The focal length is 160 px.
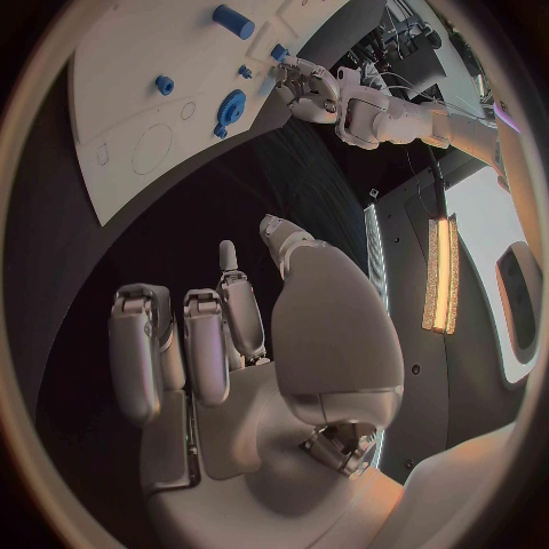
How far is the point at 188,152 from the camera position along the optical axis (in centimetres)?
21.5

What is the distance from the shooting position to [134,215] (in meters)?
0.206

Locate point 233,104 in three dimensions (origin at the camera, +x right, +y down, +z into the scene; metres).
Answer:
(-0.061, -0.228, 0.195)

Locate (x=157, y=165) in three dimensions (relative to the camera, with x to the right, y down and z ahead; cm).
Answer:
(-16.5, -12.7, 16.8)

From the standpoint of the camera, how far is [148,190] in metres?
0.204

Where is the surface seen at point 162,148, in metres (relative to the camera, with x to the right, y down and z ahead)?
(-0.148, -0.139, 0.155)

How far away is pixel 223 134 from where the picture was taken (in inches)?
9.36

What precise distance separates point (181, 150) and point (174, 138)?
0.034 meters

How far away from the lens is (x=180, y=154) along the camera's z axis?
0.656 feet

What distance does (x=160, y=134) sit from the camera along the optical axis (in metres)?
0.133

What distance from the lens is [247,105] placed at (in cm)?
25.5

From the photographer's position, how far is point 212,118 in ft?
0.647

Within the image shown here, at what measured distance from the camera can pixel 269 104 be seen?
0.346 metres
